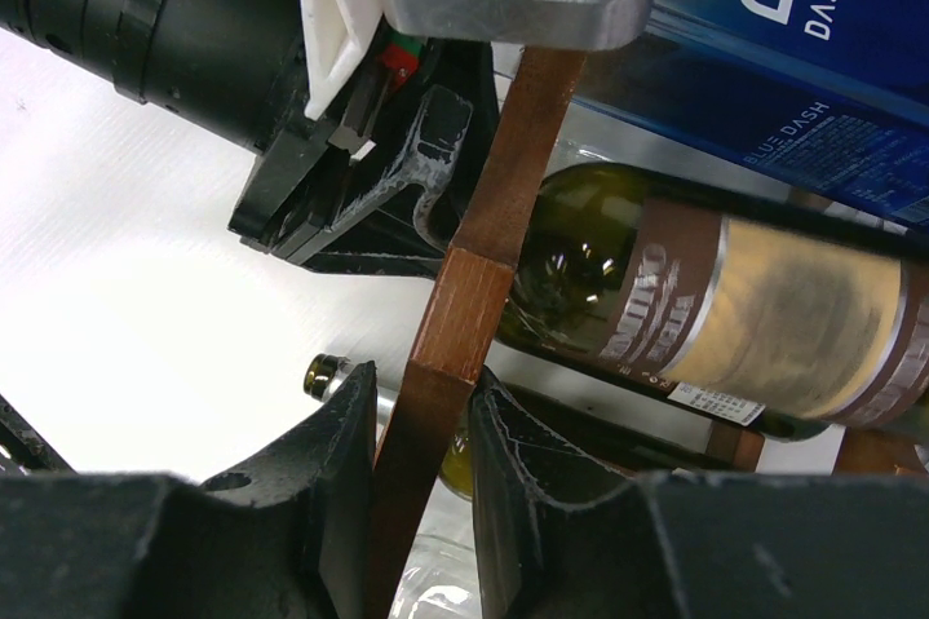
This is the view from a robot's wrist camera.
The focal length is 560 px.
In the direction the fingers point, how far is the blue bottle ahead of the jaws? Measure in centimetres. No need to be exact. 10
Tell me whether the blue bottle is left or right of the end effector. right
